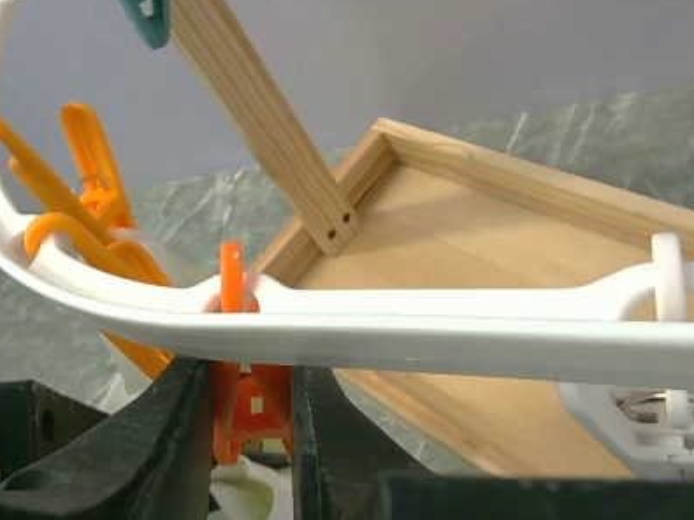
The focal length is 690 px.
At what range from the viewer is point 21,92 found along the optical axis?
2.585 feet

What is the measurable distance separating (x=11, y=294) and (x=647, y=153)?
76.3 centimetres

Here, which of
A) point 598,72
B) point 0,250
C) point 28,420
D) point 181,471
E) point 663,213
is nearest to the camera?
point 181,471

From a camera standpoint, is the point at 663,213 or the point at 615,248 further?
the point at 615,248

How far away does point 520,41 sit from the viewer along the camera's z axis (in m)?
0.635

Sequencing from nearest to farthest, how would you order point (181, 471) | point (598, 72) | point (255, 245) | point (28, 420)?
point (181, 471)
point (28, 420)
point (598, 72)
point (255, 245)

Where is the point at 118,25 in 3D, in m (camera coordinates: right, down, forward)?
(-0.233, -0.239, 0.684)

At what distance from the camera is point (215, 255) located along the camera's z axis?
76.1cm

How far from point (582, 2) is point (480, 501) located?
634 millimetres

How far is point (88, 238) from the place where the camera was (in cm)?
15.2

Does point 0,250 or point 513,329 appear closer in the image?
point 513,329

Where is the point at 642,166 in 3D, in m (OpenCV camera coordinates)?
(0.247, -0.079, 0.608)

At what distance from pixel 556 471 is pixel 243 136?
342mm

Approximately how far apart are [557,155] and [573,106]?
6.1 centimetres

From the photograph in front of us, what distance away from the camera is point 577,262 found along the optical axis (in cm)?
57.3

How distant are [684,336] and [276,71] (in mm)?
662

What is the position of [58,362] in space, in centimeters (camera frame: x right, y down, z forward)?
(-33.2, 11.8, 76.4)

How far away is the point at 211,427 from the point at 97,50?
0.716m

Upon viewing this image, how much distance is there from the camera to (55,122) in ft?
2.706

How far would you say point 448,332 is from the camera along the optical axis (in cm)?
9.4

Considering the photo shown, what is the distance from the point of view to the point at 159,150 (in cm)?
84.0

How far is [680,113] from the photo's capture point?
24.55 inches

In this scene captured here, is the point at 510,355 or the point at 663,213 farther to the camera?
the point at 663,213
